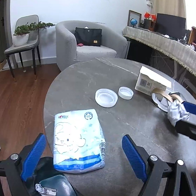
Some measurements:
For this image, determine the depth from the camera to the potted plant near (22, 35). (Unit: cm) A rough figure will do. about 84 cm
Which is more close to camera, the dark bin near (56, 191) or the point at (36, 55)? the dark bin near (56, 191)
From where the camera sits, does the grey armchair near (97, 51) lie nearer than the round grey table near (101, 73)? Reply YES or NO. NO
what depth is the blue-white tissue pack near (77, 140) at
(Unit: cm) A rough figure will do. about 11 cm
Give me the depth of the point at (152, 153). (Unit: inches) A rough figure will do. about 5 in
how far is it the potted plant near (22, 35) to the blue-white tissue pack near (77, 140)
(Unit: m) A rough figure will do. about 1.33 m
